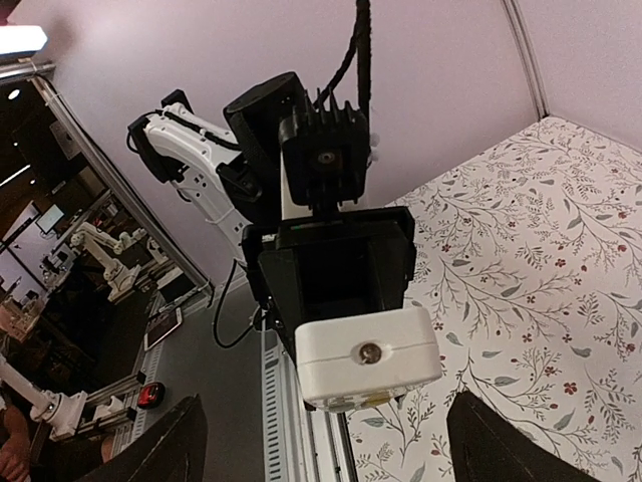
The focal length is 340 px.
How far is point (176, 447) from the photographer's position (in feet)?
0.236

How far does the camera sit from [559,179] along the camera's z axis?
541mm

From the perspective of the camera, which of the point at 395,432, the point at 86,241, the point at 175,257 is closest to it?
the point at 395,432

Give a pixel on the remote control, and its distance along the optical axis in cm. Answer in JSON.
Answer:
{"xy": [367, 356], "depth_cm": 8.1}

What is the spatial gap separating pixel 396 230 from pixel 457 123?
27.42 inches

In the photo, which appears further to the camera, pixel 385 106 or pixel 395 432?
pixel 385 106

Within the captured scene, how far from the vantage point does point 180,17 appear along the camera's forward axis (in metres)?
0.560

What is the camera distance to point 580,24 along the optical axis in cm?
45.1

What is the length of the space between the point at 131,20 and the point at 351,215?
69.7 centimetres

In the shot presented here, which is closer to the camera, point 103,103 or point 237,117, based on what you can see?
point 237,117

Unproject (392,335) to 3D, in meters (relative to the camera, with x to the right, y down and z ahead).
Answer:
(0.017, 0.024, 0.081)

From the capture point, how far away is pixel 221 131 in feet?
1.167

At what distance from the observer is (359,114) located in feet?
0.427

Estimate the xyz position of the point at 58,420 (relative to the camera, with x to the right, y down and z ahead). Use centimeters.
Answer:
(-74.0, 50.7, 66.9)

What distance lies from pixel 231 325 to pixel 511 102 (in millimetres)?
881

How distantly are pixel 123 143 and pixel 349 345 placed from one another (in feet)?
2.562

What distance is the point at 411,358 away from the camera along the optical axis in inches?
3.08

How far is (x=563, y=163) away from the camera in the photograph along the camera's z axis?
56.4 cm
